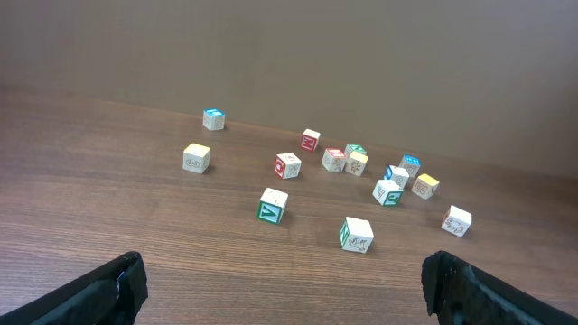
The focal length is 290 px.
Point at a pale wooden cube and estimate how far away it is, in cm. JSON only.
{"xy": [356, 234], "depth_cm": 34.3}
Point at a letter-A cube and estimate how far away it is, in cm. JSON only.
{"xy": [274, 198], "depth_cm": 36.6}
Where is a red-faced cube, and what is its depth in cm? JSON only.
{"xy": [310, 138], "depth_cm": 55.9}
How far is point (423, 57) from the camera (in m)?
0.58
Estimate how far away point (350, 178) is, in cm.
51.3
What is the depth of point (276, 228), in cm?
36.3
